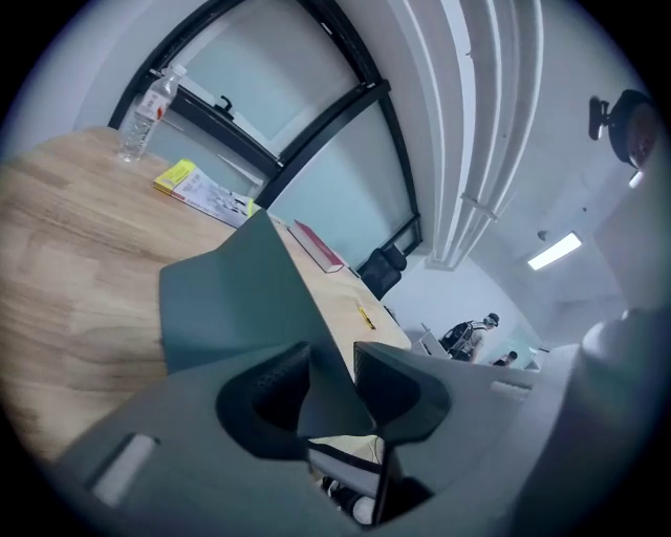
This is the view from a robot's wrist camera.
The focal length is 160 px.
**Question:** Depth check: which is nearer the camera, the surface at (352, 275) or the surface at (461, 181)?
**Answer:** the surface at (352, 275)

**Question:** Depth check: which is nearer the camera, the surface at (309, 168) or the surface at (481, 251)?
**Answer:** the surface at (309, 168)

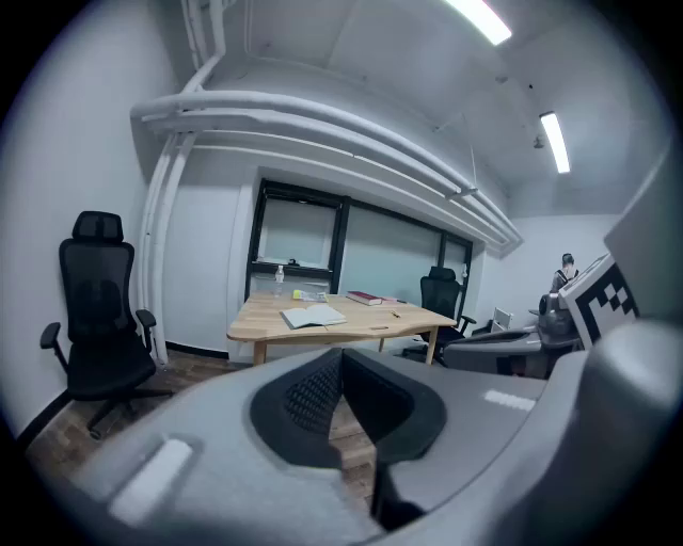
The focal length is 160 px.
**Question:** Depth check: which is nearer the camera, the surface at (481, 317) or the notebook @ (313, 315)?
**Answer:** the notebook @ (313, 315)

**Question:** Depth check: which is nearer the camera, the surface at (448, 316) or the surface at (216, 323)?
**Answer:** the surface at (216, 323)

